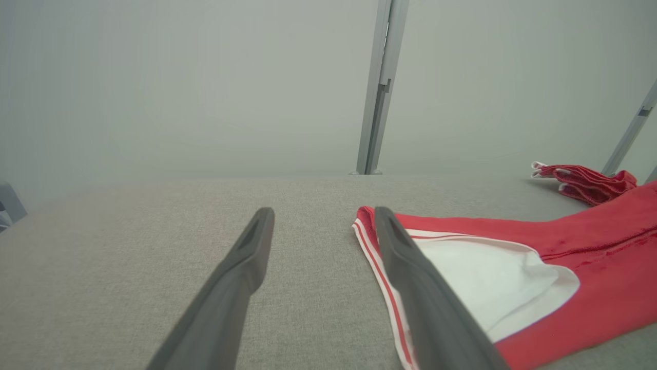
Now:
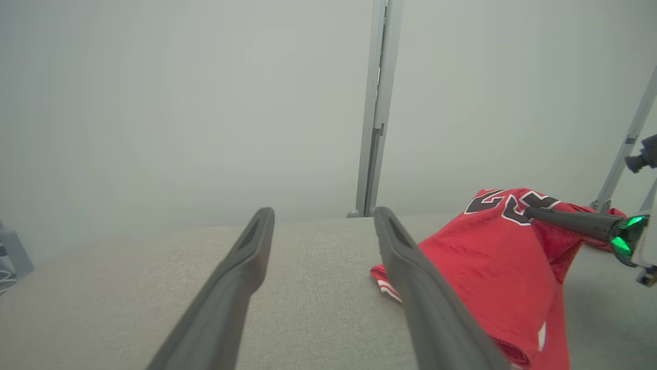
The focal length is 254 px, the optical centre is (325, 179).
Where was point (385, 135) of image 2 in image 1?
[391, 91]
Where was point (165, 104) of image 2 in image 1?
[157, 48]
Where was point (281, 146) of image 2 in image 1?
[281, 99]
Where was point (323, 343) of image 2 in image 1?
[320, 283]
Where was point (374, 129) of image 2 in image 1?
[380, 85]
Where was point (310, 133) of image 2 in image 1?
[312, 86]
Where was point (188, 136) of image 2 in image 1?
[183, 85]
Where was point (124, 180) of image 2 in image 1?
[119, 130]
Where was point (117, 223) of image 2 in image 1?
[113, 175]
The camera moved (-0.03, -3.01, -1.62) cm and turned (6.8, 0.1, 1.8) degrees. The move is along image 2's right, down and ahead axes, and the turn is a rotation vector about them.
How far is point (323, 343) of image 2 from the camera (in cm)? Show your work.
Match in image 1: (320, 283)
Lens distortion: small
With the camera's turn undone = (320, 283) rotated by (-6.8, -0.1, -1.8) degrees = (323, 320)
Disparity in y = 320 - 343 = -23 px
Pixels from centre = 320 - 179 = 141 px
Depth = (focal length × move down - pixels from centre × move ahead) / disparity = (254 × (-3.01) - 141 × (-1.62)) / (-23) = (-764.54 - (-228.42)) / (-23) = -536.12 / (-23) = 23.3 cm
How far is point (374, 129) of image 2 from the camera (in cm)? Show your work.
Match in image 1: (380, 85)
Lens distortion: small
With the camera's turn undone = (380, 85) rotated by (-6.8, -0.1, -1.8) degrees = (375, 116)
Disparity in y = 116 - 129 = -13 px
Pixels from centre = 116 - 179 = -63 px
Depth = (focal length × move down - pixels from centre × move ahead) / disparity = (254 × (-3.01) - (-63) × (-1.62)) / (-13) = (-764.54 - 102.06) / (-13) = -866.6 / (-13) = 66.7 cm
